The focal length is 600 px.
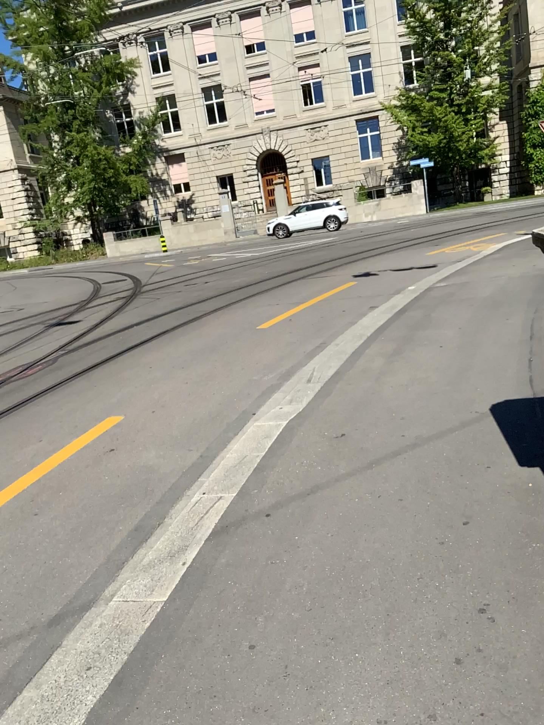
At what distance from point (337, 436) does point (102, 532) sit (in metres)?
1.40

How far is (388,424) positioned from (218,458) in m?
1.03

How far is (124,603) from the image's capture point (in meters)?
2.35

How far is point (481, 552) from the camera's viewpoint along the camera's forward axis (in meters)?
2.22

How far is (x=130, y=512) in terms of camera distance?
10.1ft

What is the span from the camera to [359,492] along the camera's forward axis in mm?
2822

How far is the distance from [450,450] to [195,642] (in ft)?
5.46

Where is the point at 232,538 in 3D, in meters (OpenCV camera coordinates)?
(-0.18, 0.78, 2.65)

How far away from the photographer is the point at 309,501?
2832 millimetres

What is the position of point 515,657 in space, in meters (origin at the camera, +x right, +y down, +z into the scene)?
(0.70, 0.85, 1.73)

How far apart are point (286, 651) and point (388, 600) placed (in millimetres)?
395

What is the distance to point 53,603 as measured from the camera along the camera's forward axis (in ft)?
8.37

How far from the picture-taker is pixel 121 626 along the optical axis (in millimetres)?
2209

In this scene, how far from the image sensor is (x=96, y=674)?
6.49 ft

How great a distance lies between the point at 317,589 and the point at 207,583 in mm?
449

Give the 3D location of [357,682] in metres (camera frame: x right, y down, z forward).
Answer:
(0.24, 0.93, 1.75)

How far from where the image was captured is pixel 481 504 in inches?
99.7
